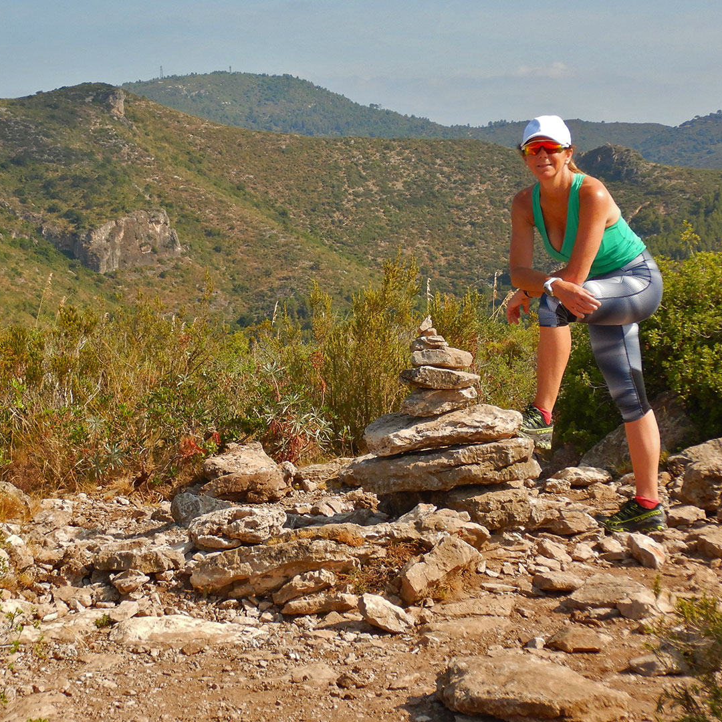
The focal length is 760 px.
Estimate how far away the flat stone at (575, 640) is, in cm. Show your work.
Endpoints: (546, 644), (611, 638)
Physical size ≈ 25.1 cm
Size in the image = √((611 − 546)² + (644 − 638)²) = 65 px
Distance from the camera = focal length × physical size ÷ size in the image = 760 × 25.1 ÷ 65 = 293.5 cm
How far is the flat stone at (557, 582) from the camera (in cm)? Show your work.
Endpoints: (531, 582), (584, 582)
Physical size ≈ 24.0 cm
Size in the image = 584 − 531 = 53 px
Distance from the camera = focal length × physical size ÷ size in the image = 760 × 24.0 ÷ 53 = 344.2 cm
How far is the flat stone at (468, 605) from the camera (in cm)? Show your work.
Endpoints: (433, 607), (513, 606)
Physical size ≈ 35.8 cm
Size in the image = √((513 − 433)² + (607 − 606)²) = 80 px
Distance from the camera = focal length × physical size ÷ size in the image = 760 × 35.8 ÷ 80 = 340.1 cm
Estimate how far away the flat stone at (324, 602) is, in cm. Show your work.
Endpoints: (283, 604), (358, 602)
Physical size ≈ 35.2 cm
Size in the image = √((358 − 283)² + (604 − 602)²) = 75 px
Distance from the camera = focal length × physical size ÷ size in the image = 760 × 35.2 ÷ 75 = 356.7 cm
